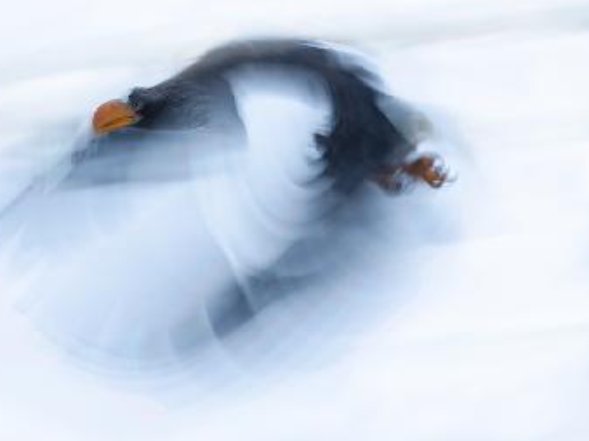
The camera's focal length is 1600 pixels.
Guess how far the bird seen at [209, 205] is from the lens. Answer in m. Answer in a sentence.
Looking through the camera, the bird seen at [209, 205] is about 1.46 m away.
